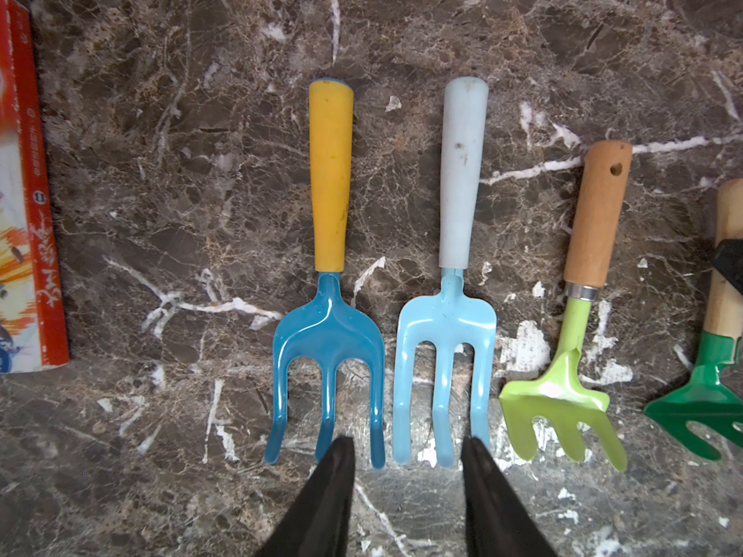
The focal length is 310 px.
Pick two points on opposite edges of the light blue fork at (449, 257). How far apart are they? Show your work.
Actual size ≈ 21.5 cm
Edge pixels: (439, 463), (459, 78)
Size in the image = √((459 - 439)² + (463 - 78)²) = 386 px
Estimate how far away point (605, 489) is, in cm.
21.7
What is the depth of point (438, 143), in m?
0.20
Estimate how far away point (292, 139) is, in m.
0.20
